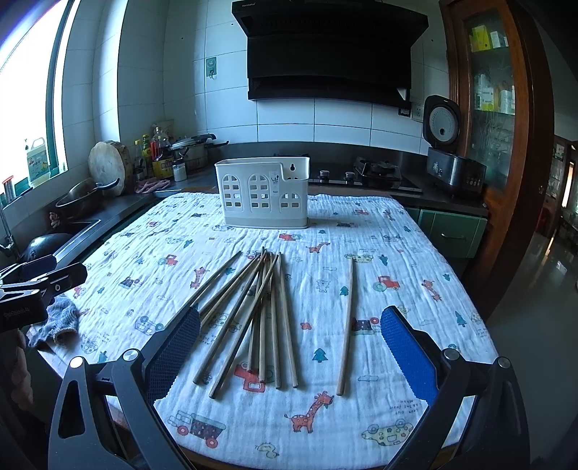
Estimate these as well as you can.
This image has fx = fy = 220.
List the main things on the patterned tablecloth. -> wooden sticks, white slotted basket
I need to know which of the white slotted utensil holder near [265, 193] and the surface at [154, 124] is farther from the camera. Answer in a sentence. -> I think the surface at [154, 124].
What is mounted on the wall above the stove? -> a black range hood
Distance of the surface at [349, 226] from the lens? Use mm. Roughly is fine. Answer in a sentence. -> I'd estimate 485 mm.
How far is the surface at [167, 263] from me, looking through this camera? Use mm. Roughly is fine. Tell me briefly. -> Approximately 369 mm.
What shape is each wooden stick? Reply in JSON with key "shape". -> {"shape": "long and thin"}
